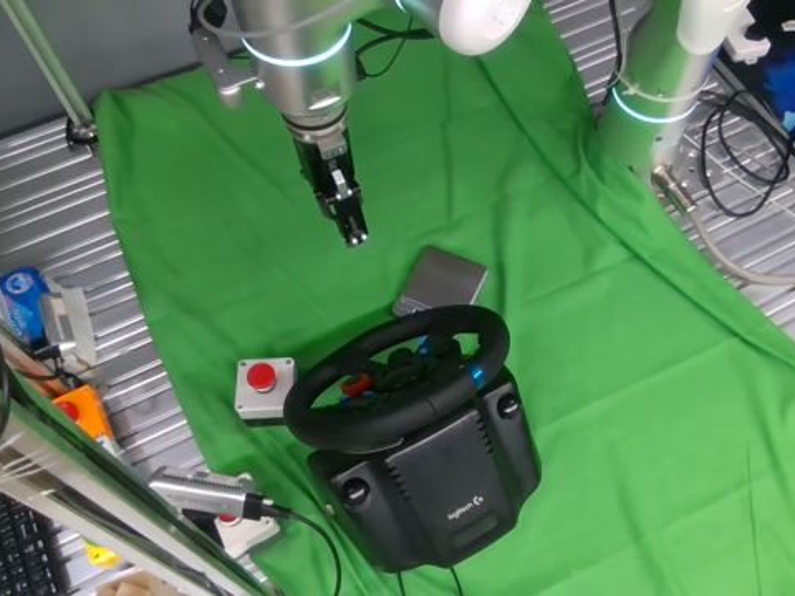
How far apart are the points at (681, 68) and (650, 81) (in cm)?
4.6
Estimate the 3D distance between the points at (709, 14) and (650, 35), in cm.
9.3
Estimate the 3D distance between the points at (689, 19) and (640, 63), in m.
0.117
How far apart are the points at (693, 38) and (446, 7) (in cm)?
44.4
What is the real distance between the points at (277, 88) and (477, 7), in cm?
21.3
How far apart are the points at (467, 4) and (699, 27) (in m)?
0.425
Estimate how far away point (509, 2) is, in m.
0.626
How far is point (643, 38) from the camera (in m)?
0.984
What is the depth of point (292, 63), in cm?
67.7
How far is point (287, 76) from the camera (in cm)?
69.6
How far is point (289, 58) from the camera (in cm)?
67.2
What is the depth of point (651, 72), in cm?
100.3
